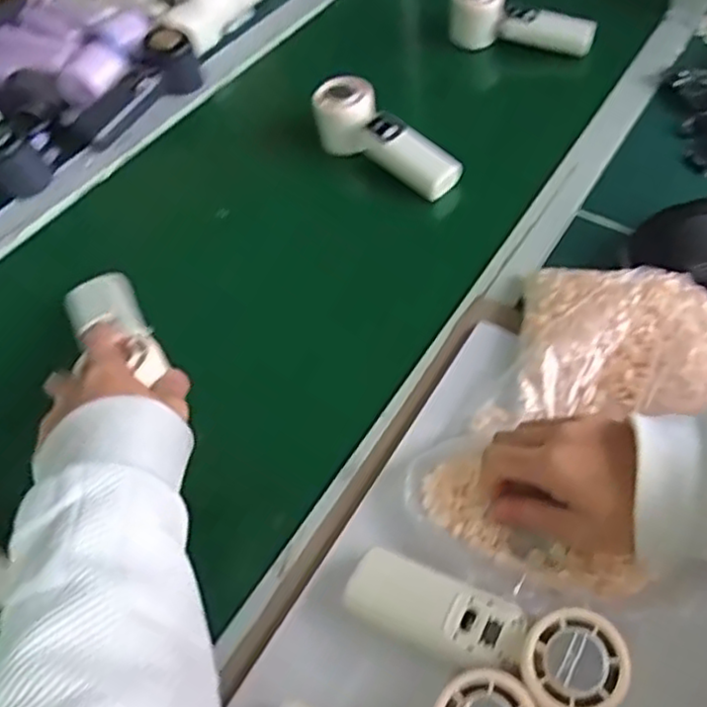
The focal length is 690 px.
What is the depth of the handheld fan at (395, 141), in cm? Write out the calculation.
Endpoints: (315, 89), (439, 199)
Physical span ≈ 16.6 cm
Span in the image = √((439 − 315)² + (199 − 89)²) = 166 px
Distance from the camera = focal length × physical span / span in the image = 690 × 16.6 / 166 = 69.0 cm
